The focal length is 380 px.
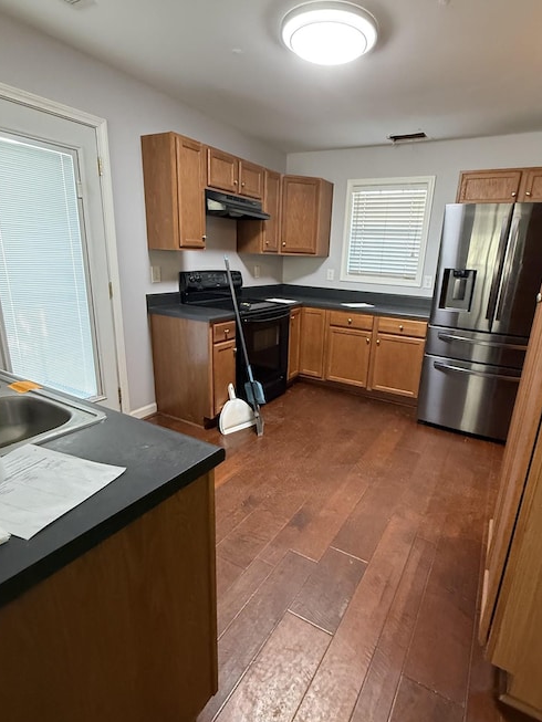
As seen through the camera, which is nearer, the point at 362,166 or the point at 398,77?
the point at 398,77

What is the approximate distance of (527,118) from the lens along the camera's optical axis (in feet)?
8.98

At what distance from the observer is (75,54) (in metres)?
2.35

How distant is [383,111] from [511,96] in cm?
87

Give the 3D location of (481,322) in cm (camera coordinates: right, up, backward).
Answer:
(157, 29, -267)

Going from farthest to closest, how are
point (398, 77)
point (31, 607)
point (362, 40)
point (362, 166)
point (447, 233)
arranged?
point (362, 166) → point (447, 233) → point (398, 77) → point (362, 40) → point (31, 607)

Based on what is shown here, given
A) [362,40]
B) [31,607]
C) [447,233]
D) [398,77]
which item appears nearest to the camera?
[31,607]

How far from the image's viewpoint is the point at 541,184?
279cm

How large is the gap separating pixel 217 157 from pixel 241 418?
206 cm

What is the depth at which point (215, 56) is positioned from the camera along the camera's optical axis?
226 cm

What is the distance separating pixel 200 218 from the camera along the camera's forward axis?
2.99m

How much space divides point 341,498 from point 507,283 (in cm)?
186

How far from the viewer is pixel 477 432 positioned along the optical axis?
287cm

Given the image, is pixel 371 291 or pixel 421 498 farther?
pixel 371 291

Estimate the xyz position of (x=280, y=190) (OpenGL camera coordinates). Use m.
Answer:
(0.11, 1.69, -3.76)

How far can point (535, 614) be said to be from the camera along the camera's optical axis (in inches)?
40.1

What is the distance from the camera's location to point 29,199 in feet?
7.57

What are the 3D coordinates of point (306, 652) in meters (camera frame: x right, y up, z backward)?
(0.13, -1.03, -1.32)

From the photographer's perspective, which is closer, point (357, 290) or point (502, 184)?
point (502, 184)

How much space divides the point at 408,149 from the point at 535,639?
3.86m

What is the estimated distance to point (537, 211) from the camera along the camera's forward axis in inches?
91.6

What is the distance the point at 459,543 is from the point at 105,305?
2656 mm

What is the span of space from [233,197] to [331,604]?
2.91 metres
